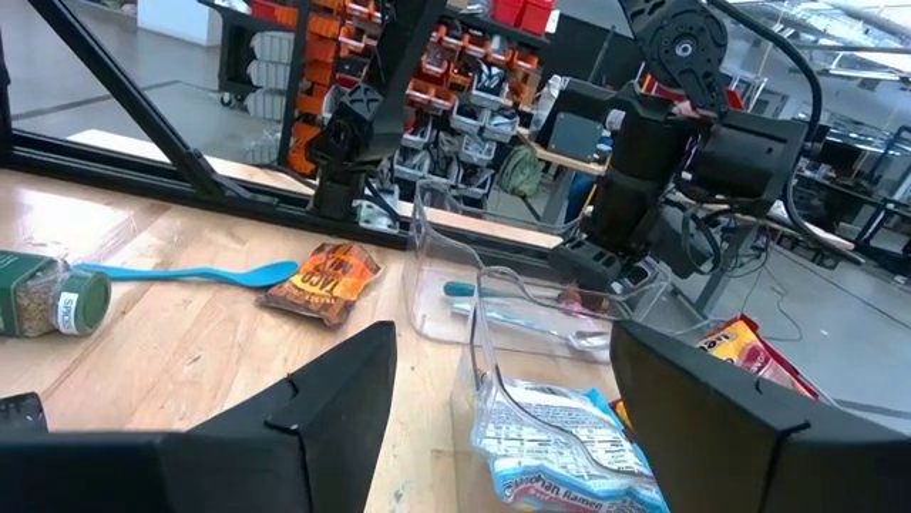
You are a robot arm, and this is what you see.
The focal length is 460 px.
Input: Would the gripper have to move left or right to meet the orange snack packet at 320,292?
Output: Left, no doubt.
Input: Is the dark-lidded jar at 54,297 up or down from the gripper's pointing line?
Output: To aim directly at the dark-lidded jar at 54,297, the end effector must shift, in its own frame, down.
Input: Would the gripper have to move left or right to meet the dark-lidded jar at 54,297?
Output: Left, no doubt.
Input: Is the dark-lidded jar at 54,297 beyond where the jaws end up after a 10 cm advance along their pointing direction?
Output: yes
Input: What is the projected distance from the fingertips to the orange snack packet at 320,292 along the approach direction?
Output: Still 29.4 cm.
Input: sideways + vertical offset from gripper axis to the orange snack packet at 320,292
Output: Go 13.9 cm to the left and 12.5 cm down.
